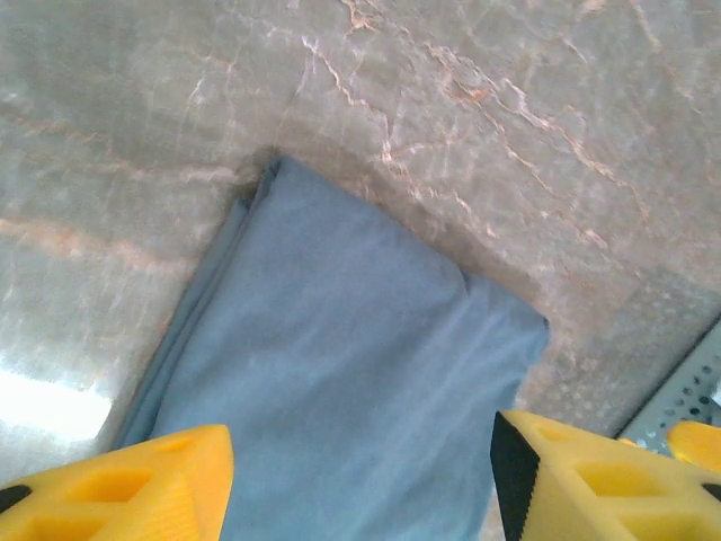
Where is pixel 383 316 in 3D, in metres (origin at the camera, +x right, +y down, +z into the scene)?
(0.013, 0.021, 0.209)

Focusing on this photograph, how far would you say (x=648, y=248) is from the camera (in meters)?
0.344

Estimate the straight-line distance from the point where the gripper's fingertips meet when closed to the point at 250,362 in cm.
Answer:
9.9

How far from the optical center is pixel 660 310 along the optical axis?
0.403m

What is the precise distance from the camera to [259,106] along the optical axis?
159 millimetres

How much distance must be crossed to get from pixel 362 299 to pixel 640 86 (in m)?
0.213

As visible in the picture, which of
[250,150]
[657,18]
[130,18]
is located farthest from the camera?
[657,18]

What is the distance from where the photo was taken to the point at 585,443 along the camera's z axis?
75 mm

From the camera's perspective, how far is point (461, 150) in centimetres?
21.2

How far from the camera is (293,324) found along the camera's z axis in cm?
18.8

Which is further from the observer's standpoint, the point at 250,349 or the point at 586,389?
the point at 586,389

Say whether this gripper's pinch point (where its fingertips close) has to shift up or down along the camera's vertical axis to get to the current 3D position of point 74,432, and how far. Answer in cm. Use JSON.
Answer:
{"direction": "down", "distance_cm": 2.9}

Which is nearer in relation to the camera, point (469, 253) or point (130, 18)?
point (130, 18)

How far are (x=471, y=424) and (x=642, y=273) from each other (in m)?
0.208

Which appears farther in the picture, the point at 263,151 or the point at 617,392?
the point at 617,392

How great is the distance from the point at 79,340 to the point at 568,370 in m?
0.344

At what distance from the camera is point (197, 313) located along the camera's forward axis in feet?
0.549

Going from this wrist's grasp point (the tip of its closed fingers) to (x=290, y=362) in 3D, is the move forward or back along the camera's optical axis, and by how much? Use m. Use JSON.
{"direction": "forward", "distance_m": 0.097}

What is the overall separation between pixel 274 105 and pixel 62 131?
6.8cm

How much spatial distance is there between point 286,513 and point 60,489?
167 mm

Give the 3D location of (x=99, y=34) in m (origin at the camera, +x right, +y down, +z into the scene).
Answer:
(-0.075, -0.069, 0.128)

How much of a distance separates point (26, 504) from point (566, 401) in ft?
1.322

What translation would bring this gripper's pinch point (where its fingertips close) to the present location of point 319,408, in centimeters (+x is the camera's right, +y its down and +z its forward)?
(-1.8, 2.9, 11.2)

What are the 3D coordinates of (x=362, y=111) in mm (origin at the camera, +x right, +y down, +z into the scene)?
(3, -65, 179)

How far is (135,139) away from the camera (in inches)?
5.65

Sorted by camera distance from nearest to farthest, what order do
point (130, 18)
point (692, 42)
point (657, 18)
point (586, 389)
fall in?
point (130, 18) < point (657, 18) < point (692, 42) < point (586, 389)

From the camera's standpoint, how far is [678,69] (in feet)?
0.886
